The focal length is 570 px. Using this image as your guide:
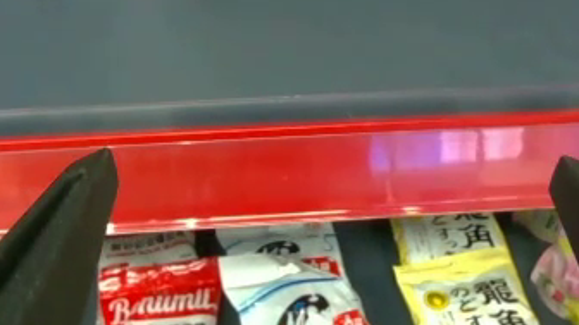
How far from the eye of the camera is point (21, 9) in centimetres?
25.8

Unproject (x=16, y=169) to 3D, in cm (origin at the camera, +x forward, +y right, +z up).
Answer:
(20.2, -9.7, -0.3)

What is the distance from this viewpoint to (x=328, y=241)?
2.022ft

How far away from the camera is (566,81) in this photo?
21.2 centimetres

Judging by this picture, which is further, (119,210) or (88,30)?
(88,30)

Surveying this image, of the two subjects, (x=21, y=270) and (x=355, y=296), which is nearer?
(x=21, y=270)

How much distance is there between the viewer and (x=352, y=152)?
0.203 m

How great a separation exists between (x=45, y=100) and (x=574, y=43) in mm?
205

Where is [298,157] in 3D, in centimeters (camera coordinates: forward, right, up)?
(20.3, 0.4, 0.2)

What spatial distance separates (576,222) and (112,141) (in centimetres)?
15.0

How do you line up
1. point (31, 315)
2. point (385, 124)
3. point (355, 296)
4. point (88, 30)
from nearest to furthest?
point (31, 315)
point (385, 124)
point (88, 30)
point (355, 296)

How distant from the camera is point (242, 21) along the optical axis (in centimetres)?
24.4

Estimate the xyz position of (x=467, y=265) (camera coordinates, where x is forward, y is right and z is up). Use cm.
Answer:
(59.0, 18.9, -11.0)

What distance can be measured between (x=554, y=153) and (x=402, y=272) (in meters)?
0.400

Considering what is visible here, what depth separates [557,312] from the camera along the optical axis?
577 millimetres

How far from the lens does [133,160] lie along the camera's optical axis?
0.201 metres

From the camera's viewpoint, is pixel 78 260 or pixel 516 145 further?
pixel 516 145

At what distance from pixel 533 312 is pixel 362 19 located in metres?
0.464

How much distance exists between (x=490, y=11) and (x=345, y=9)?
6.1 cm

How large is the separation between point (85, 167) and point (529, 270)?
588mm

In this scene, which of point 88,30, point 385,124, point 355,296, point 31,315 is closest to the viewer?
point 31,315

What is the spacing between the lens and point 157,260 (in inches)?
22.91

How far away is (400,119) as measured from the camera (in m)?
0.203
